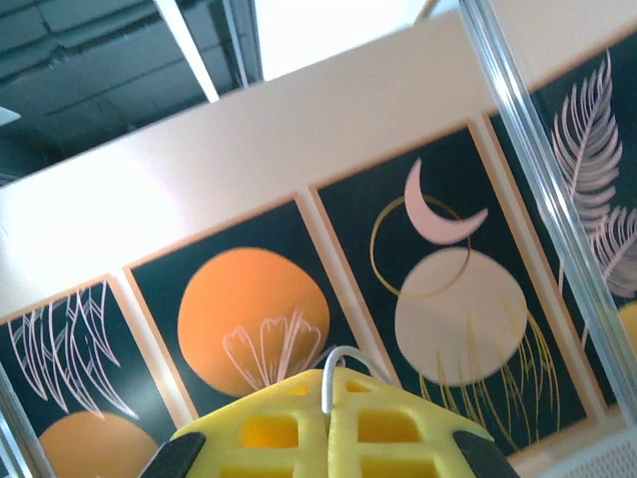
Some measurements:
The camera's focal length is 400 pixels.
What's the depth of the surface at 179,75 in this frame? 160.9in from the camera.
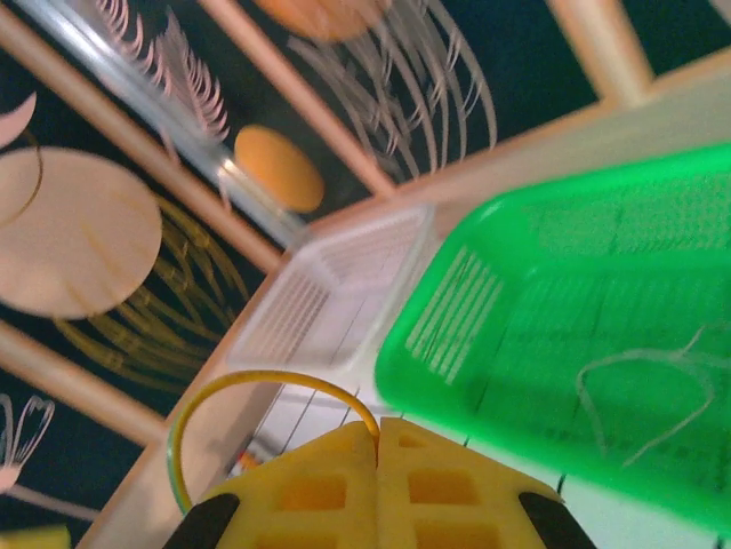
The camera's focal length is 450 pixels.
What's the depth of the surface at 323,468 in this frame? 2.8in from the camera.
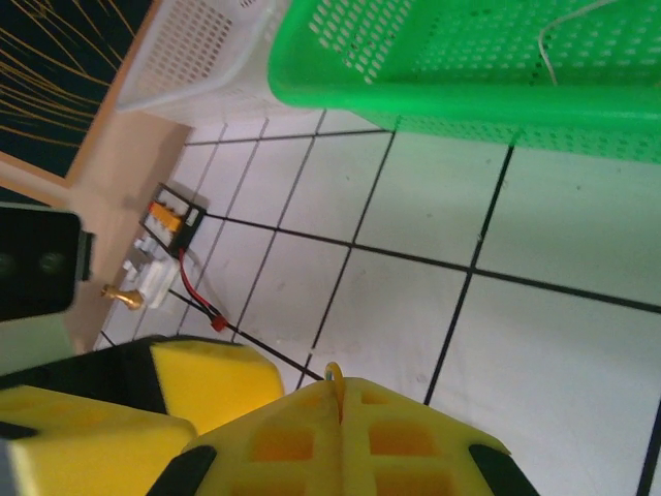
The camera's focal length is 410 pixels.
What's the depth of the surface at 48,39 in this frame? 21.7in from the camera.
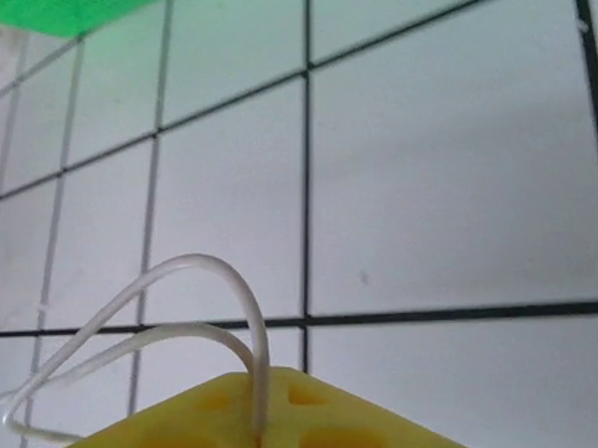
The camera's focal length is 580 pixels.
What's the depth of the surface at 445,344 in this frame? 6.9in from the camera.
